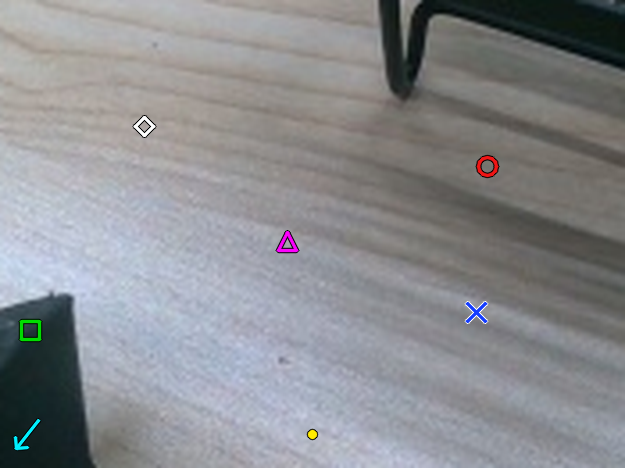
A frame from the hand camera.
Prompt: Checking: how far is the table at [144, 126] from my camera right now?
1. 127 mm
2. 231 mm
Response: 1

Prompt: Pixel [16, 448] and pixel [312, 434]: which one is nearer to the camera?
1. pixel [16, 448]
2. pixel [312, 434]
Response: 1

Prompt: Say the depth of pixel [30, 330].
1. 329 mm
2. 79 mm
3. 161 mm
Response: 2

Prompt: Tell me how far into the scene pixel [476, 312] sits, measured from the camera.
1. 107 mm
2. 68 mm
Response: 1

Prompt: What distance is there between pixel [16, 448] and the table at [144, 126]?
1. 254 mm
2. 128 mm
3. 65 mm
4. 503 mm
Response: 3

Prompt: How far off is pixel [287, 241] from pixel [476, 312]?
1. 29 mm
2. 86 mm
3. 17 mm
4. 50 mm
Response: 1

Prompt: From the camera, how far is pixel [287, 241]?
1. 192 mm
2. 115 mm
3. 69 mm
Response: 2

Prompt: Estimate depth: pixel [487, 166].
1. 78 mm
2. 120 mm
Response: 2

